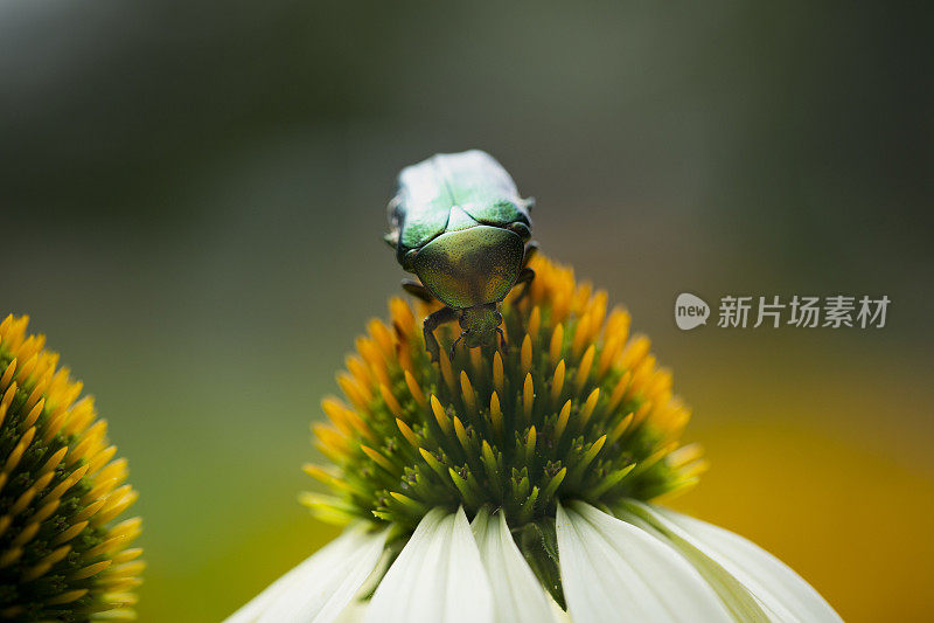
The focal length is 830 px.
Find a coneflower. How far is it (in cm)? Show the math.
Pixel: (518, 482)
Edges: (308, 468), (836, 617)
Span in the image = sqrt((836 - 308)**2 + (617 - 468)**2) = 549 px
Physical span ~ 4.3 cm
Distance = focal length * physical span / span in the image = 830 * 4.3 / 549 = 6.5 cm
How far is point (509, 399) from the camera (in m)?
0.066
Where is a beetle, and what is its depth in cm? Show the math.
Pixel: (461, 241)
Edges: (450, 154), (475, 346)
Span in the image = sqrt((475 - 450)**2 + (346 - 154)**2) = 194 px
Physical span ~ 1.5 cm
Distance = focal length * physical span / span in the image = 830 * 1.5 / 194 = 6.4 cm
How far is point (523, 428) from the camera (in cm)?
6.4
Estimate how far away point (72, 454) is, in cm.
6.4
